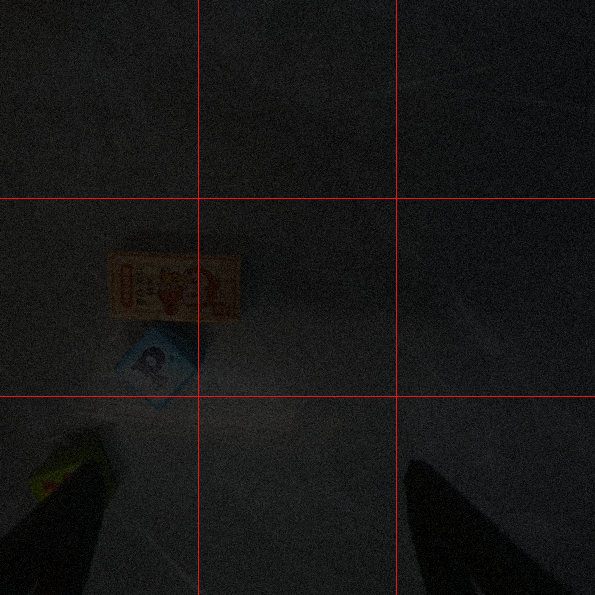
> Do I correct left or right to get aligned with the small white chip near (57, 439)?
Left.
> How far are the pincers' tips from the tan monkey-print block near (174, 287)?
Approximately 3.3 in.
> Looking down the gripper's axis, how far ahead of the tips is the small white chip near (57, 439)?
Approximately 2.6 in.
